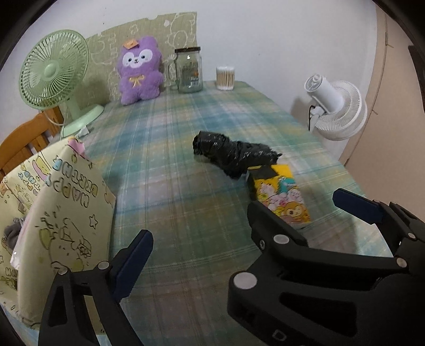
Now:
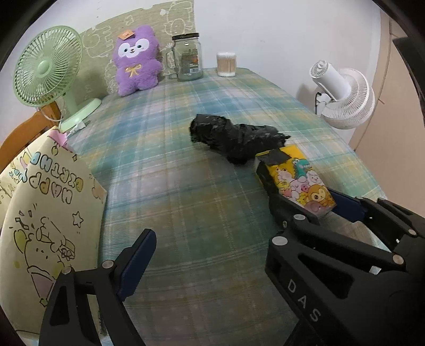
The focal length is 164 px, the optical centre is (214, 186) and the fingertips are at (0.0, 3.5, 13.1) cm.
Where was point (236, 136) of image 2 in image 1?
[233, 152]
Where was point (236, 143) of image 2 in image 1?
[232, 158]
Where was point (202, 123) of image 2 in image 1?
[204, 139]
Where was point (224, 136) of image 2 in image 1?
[223, 152]
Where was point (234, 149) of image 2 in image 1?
[231, 163]
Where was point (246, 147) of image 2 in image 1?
[242, 162]
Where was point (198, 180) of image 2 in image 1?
[199, 189]
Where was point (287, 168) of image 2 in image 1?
[272, 183]
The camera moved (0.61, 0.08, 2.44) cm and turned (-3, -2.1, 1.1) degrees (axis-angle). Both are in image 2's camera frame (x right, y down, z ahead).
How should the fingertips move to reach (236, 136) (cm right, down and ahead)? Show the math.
Same point in image 1: (233, 152)
Lens distortion: small
Without the rotation = (233, 152) rotated by (3, 2.1, -1.1) degrees = (239, 142)
Parallax in y = 142 − 136 = 6 px, too small to triangulate
Depth by eye ≈ 15.7 cm
Right of the camera ≈ 2.3 cm
Down from the camera ≈ -5.0 cm
Offset = (right, down, depth) − fingertips = (2.3, -5.0, 15.7) − (0.0, 3.5, 13.1) = (2.3, -8.5, 2.6) cm
Would the fingertips close on that exact spot? no
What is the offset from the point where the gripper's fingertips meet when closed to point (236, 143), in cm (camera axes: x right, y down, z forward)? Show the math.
Same point in image 1: (232, 158)
Lens distortion: small
Without the rotation = (232, 158) rotated by (3, 2.1, -1.1) degrees = (238, 149)
Parallax in y = 149 − 143 = 6 px, too small to triangulate
Depth by eye ≈ 15.8 cm
Right of the camera ≈ 2.2 cm
Down from the camera ≈ -4.3 cm
Offset = (right, down, depth) − fingertips = (2.2, -4.3, 15.8) − (0.0, 3.5, 13.1) = (2.2, -7.8, 2.7) cm
Would the fingertips close on that exact spot? no
